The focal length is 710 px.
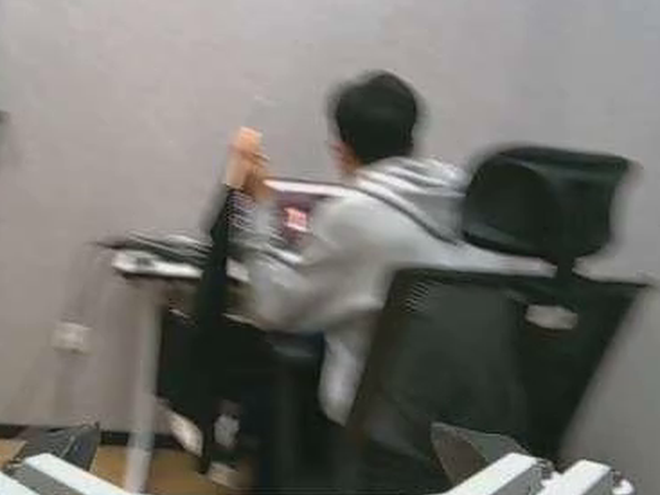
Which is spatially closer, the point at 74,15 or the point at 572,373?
the point at 572,373

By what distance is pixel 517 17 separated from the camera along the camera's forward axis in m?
2.51

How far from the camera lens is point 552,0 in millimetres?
2384

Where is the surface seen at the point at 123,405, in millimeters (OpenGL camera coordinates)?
(-731, -562, -2404)

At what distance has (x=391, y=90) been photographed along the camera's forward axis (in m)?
1.47

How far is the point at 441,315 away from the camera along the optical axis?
1.14 meters

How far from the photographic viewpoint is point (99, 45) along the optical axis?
2.22 meters

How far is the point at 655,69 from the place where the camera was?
1.90 metres

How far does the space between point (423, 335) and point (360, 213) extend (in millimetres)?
312

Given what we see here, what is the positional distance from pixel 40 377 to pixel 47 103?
36.92 inches

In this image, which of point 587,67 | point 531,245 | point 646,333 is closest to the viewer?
point 531,245

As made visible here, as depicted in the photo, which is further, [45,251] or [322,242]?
[45,251]

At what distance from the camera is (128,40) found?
2240mm

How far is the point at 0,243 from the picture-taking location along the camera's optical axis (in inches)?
88.33

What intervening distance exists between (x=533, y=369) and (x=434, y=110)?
139.5 centimetres

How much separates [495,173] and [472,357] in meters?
0.31

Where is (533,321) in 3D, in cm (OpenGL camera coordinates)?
(30.7, -11.4, -112.6)

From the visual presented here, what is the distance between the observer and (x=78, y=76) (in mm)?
2221

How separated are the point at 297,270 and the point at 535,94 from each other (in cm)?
135.5

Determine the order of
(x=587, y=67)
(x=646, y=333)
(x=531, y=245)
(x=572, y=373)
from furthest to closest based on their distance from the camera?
(x=587, y=67) → (x=646, y=333) → (x=572, y=373) → (x=531, y=245)

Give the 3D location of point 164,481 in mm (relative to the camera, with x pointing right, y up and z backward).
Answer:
(-544, -773, -2246)

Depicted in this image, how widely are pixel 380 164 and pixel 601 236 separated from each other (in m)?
0.53

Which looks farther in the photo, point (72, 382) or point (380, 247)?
point (72, 382)
